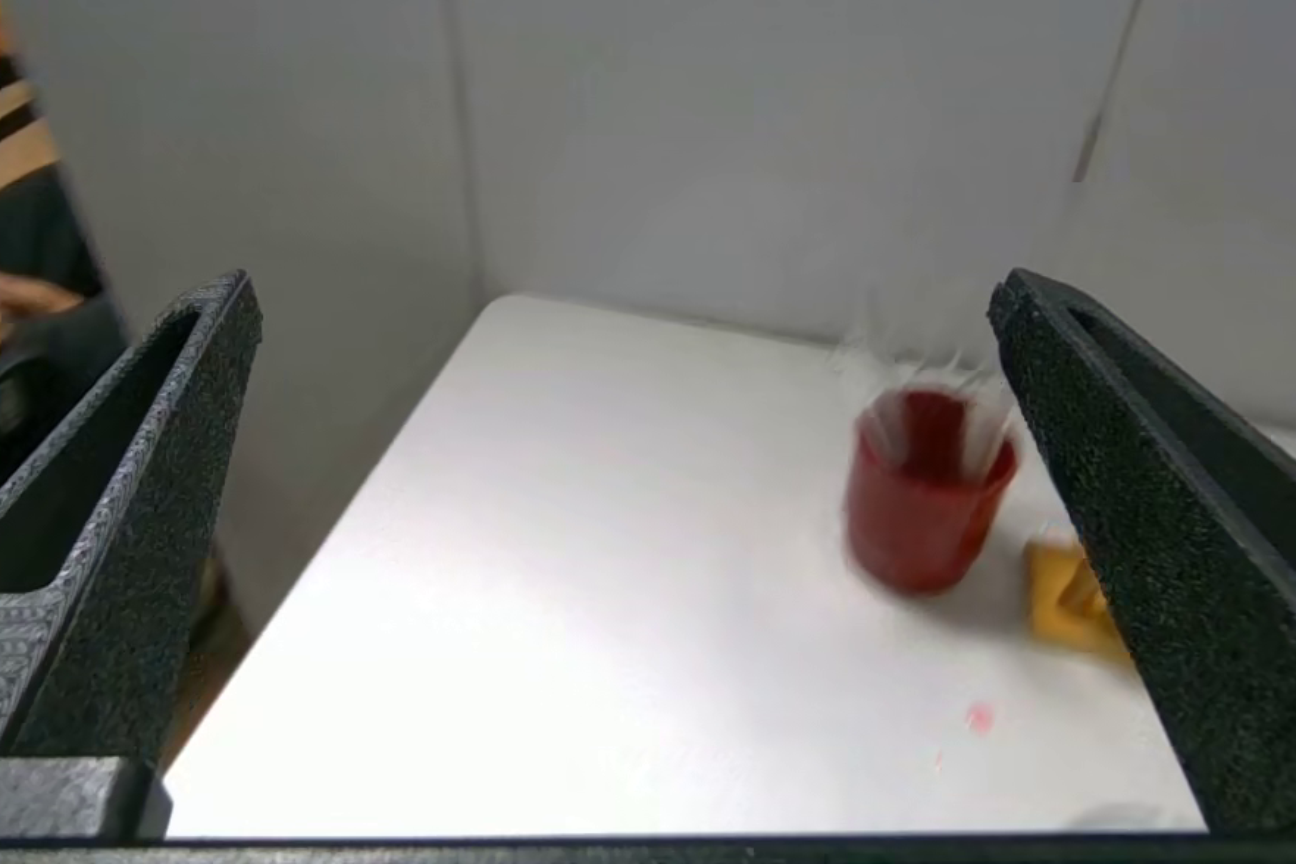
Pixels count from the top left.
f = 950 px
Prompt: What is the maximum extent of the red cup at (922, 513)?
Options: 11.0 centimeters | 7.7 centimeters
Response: 11.0 centimeters

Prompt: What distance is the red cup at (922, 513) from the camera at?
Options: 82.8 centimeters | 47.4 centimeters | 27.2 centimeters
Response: 47.4 centimeters

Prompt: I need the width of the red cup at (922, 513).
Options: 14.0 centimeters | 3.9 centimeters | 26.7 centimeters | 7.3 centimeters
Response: 7.3 centimeters

